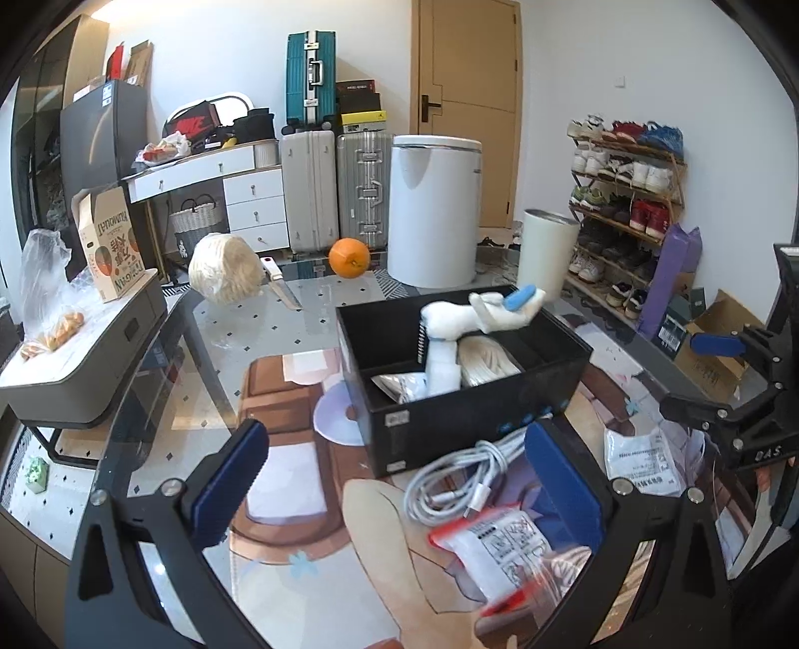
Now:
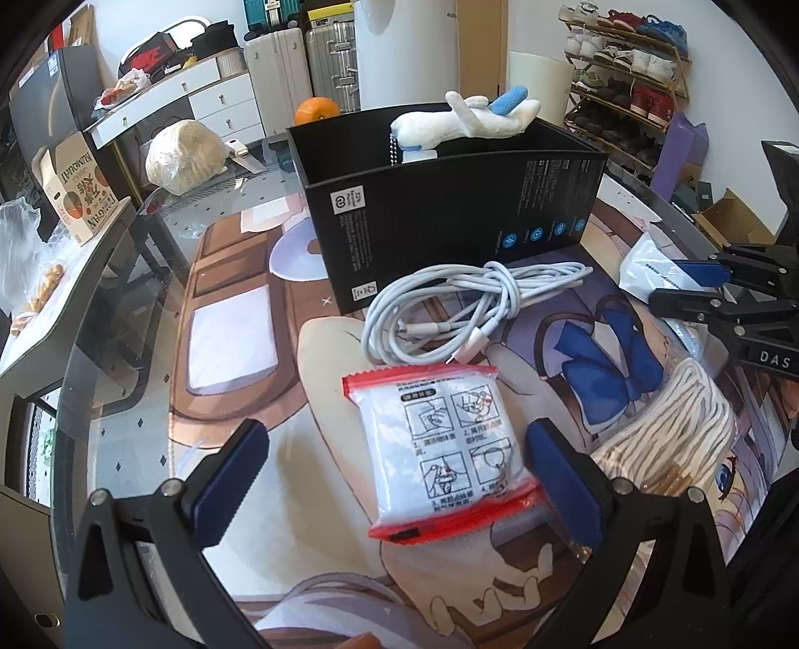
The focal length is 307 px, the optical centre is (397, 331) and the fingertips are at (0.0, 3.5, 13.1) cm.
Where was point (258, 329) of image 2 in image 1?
[308, 479]
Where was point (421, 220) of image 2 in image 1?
[443, 425]
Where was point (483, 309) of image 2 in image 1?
[482, 473]
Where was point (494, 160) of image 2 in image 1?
[501, 382]
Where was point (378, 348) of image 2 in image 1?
[413, 514]
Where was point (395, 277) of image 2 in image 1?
[421, 463]
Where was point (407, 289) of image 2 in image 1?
[429, 475]
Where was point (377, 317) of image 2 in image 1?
[408, 493]
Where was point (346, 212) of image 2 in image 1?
[394, 425]
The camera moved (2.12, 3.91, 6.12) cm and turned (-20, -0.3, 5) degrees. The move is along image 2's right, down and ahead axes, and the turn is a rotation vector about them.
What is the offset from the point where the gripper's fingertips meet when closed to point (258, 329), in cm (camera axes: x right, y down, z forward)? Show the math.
Same point in image 1: (308, 479)
Lens distortion: noticeable, but triangulation still works here
Without the rotation = (308, 479) rotated by (20, 0.3, -5) degrees = (326, 368)
Shift in x = 326 - 258 = 68 px
Pixels from centre = 326 - 397 = -71 px
Depth = (focal length * move right - pixels from centre * move ahead) / shift = (307 * 2.12 - (-71) * 6.12) / 68 = (650.84 - (-434.52)) / 68 = 1085.36 / 68 = 16.0 cm
Right of the camera: about -7.8 cm
Down from the camera: about -0.1 cm
From the fingertips = (right, down, depth) - fingertips = (-7.8, -0.1, 16.0) - (0.0, 3.5, 13.1) = (-7.8, -3.6, 2.9) cm
Would the fingertips close on that exact spot? no
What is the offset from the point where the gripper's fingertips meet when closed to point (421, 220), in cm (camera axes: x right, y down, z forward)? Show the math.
Same point in image 1: (443, 425)
Lens distortion: too large to triangulate
Depth: about 12.9 cm
Right of the camera: about 1.1 cm
Down from the camera: about -4.9 cm
From the fingertips = (right, down, depth) - fingertips = (1.1, -4.9, 12.9) - (0.0, 3.5, 13.1) = (1.1, -8.4, -0.2) cm
Would the fingertips close on that exact spot? no
